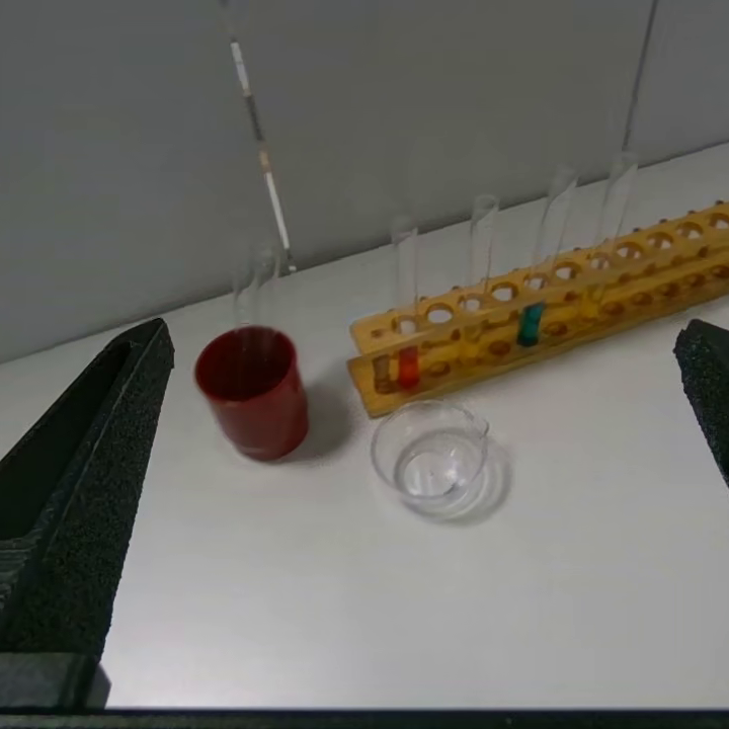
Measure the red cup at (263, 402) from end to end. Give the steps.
True size ≈ 11.0 cm
Opposite edges: (228, 331), (288, 451)
Apparent size = sqrt((288 - 228)^2 + (451 - 331)^2) = 134 px
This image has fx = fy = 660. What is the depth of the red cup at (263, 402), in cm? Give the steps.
Distance from the camera = focal length * true size / apparent size = 660 * 11.0 / 134 = 54.2 cm
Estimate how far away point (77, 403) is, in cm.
9.6
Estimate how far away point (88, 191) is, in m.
0.583
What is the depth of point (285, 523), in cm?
50.9
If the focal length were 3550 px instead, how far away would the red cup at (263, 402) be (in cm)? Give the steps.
Distance from the camera = focal length * true size / apparent size = 3550 * 11.0 / 134 = 291.4 cm
